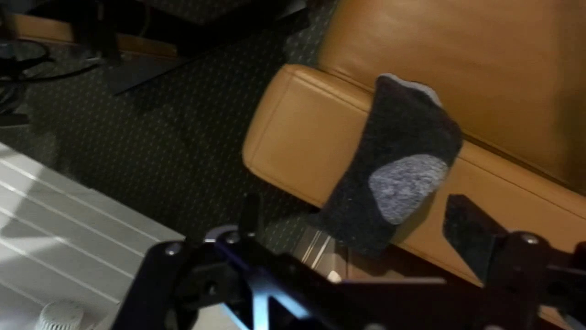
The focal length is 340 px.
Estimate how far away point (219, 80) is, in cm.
103.4
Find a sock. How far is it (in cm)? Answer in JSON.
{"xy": [409, 145], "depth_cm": 24.3}
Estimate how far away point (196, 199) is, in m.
1.14
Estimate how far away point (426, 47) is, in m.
0.48
